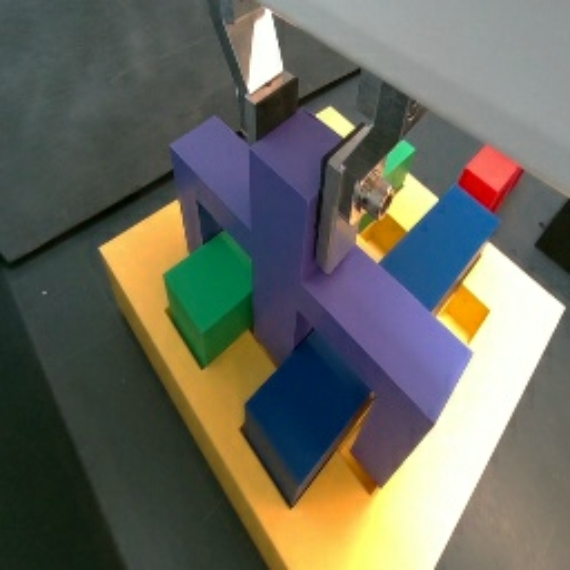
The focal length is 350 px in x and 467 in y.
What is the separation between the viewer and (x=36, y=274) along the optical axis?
0.919ft

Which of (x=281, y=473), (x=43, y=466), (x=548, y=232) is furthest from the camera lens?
(x=548, y=232)

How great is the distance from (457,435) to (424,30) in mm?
179

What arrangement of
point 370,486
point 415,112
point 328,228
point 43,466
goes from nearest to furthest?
point 415,112 < point 328,228 < point 43,466 < point 370,486

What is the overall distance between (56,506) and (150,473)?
0.176 ft

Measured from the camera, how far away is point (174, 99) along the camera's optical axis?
338mm

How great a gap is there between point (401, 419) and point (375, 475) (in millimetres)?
52

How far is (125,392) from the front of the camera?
0.24 meters

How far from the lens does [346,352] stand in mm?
141

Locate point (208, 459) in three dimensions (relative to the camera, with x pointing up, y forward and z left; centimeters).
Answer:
(-8.0, 21.5, 4.3)

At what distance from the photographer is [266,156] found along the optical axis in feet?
0.42

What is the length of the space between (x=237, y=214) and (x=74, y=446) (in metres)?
0.16

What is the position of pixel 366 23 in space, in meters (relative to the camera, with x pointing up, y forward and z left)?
(0.040, 0.070, -0.018)

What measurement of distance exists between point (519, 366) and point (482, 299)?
40 millimetres

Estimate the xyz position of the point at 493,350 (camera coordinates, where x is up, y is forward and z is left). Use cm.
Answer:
(-3.0, 22.2, -13.8)

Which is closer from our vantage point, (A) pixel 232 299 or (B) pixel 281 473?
(B) pixel 281 473

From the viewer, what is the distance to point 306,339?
17.9 cm

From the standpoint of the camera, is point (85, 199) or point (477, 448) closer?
point (477, 448)

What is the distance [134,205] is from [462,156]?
372 millimetres

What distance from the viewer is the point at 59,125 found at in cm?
28.6

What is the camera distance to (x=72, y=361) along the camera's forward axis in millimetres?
248

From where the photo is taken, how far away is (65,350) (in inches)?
9.91

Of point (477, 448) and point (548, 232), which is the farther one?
point (548, 232)
